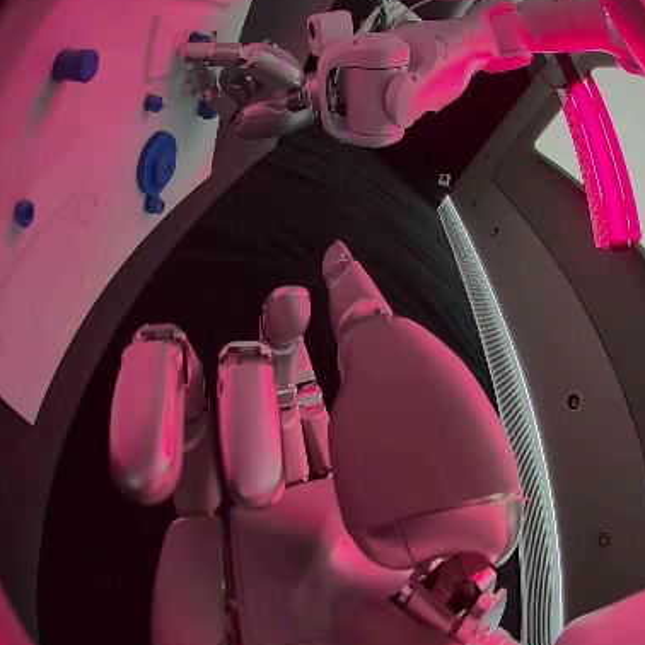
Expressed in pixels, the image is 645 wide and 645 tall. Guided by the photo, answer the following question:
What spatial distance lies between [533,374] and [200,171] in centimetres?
173.9

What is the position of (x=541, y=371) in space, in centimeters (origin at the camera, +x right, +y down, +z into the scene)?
(134.0, 21.7, 99.3)

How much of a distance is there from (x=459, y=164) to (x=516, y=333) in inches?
84.35

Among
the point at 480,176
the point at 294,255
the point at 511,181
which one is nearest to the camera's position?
the point at 294,255

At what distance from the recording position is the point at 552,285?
1064 millimetres

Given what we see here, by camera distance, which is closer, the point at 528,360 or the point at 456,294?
the point at 528,360

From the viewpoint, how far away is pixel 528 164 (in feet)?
4.808

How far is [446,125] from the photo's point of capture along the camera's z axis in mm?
2211

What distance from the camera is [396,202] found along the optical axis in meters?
2.057

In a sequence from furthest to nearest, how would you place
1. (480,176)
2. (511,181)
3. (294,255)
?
1. (480,176)
2. (511,181)
3. (294,255)

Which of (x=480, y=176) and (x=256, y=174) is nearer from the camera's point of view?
(x=256, y=174)

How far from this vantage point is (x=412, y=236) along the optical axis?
1827 millimetres

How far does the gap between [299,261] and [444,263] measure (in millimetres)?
1536

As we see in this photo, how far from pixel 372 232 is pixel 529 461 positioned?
1533 millimetres

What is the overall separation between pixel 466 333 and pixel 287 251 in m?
1.377

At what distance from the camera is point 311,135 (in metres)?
1.862

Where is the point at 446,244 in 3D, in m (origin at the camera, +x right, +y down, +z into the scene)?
(1.318, -0.696, 2.218)

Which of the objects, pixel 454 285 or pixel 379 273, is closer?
pixel 379 273

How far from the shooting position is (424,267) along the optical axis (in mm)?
1666

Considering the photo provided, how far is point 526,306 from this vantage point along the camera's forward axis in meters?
1.231

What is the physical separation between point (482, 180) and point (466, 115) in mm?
741

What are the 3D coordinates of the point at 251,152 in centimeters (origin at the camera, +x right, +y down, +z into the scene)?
(-19.1, -35.6, 53.8)

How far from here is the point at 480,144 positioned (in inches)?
86.95
